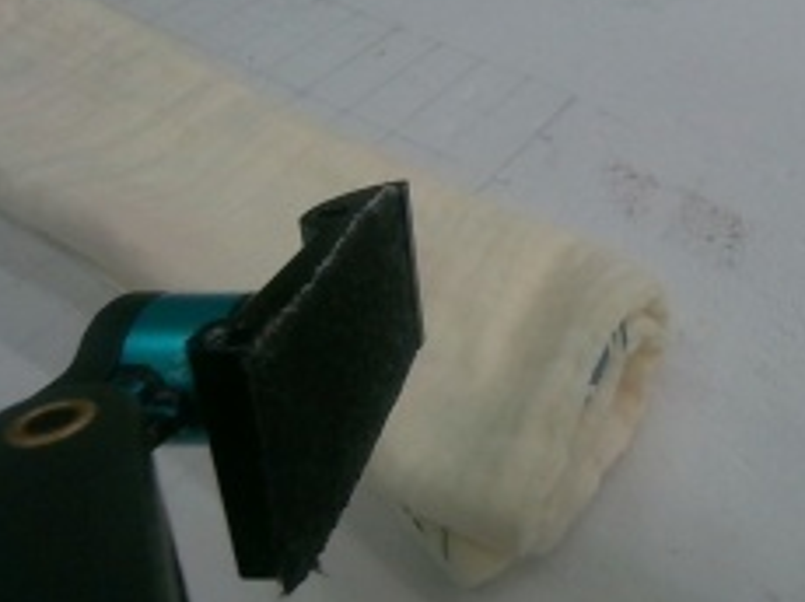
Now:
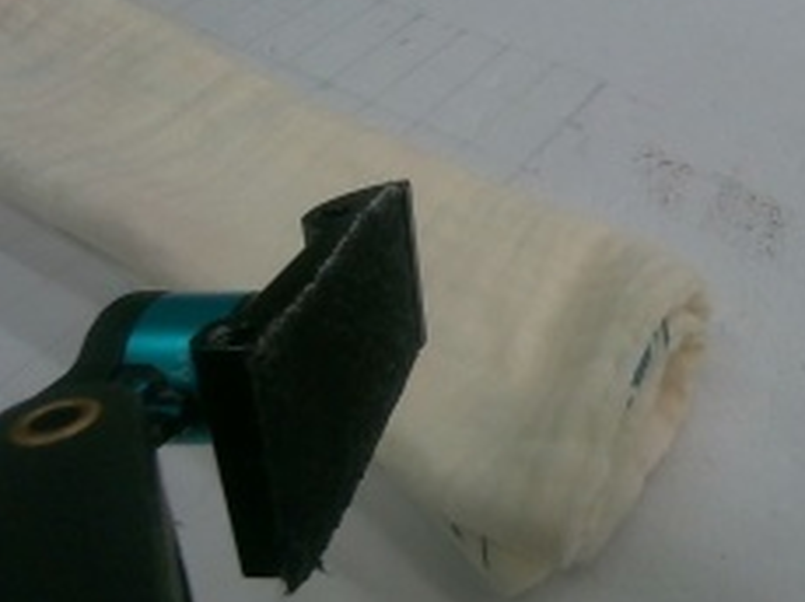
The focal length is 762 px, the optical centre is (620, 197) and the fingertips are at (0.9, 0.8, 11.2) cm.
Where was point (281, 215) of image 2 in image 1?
[254, 220]
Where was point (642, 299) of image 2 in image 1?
[602, 303]
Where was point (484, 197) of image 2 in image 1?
[455, 206]
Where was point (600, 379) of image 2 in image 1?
[560, 379]
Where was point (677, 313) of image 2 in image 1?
[635, 316]
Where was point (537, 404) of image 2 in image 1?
[499, 402]
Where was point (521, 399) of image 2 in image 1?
[485, 398]
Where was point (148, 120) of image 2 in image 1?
[127, 125]
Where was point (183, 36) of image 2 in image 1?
[162, 43]
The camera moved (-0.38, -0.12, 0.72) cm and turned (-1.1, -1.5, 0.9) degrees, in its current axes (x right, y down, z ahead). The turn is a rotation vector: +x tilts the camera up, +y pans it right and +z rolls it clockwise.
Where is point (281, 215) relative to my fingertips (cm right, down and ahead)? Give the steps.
Match in image 1: (254, 220)
Lens distortion: small
Corrected for the turn = (254, 220) rotated by (1.1, 1.5, -0.9) degrees = (279, 211)
Parallax in y = 211 - 215 = -4 px, too small to triangulate
Estimated depth: about 17.7 cm
Right of the camera = (x - centre x) * depth / focal length = (281 - 620) * 17.7 / 762 = -7.9 cm
Down from the camera = (y - centre y) * depth / focal length = (215 - 197) * 17.7 / 762 = 0.4 cm
Offset = (right, down, depth) - fingertips = (-7.9, 0.4, 17.7) - (0.9, 0.8, 11.2) = (-8.8, -0.4, 6.5) cm
Between the fingers? no
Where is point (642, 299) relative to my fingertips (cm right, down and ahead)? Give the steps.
Match in image 1: (602, 303)
Lens distortion: small
Corrected for the turn = (602, 303) rotated by (1.1, 1.5, -0.9) degrees = (624, 288)
Parallax in x = 624 - 642 = -18 px
Pixels from centre = 624 - 620 = 4 px
Depth = (focal length * move right - pixels from centre * move ahead) / parallax = (762 * (-0.38) - 4 * 0.72) / (-18) = (-289.56 - 2.88) / (-18) = -292.44 / (-18) = 16.2 cm
Right of the camera = (x - centre x) * depth / focal length = (642 - 620) * 16.2 / 762 = 0.5 cm
Down from the camera = (y - centre y) * depth / focal length = (299 - 197) * 16.2 / 762 = 2.2 cm
Offset = (right, down, depth) - fingertips = (0.5, 2.2, 16.2) - (0.9, 0.8, 11.2) = (-0.4, 1.4, 5.0) cm
Between the fingers? no
